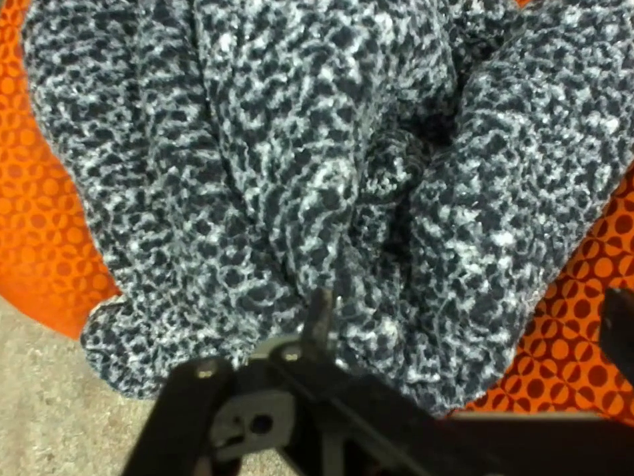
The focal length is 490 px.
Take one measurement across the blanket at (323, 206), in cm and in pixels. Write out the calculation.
True size ≈ 31.2 cm
Edges: (83, 206), (602, 206)
Apparent size = 602 - 83 = 519 px
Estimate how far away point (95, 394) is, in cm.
95.7
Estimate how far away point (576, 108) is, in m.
0.266
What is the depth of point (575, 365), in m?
0.307
